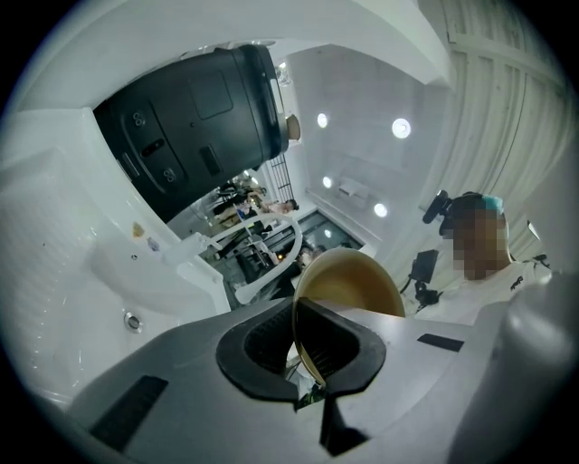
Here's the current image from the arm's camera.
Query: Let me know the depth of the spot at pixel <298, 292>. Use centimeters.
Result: about 10.6 centimeters
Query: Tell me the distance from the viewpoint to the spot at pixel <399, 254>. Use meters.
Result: about 2.061 meters
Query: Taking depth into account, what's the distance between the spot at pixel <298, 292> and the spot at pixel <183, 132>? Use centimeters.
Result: about 57.4 centimeters
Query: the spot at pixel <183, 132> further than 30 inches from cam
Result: no
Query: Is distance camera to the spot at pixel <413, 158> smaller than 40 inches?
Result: no
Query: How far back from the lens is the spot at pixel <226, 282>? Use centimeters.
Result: about 186.6 centimeters
